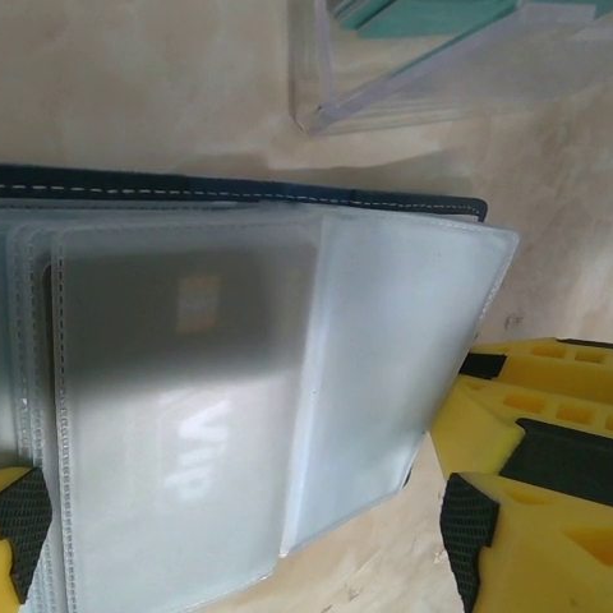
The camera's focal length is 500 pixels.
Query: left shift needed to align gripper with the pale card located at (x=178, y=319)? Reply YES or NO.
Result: YES
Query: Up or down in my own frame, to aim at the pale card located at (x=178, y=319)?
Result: Up
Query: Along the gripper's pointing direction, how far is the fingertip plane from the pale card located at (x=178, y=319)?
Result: 14 millimetres
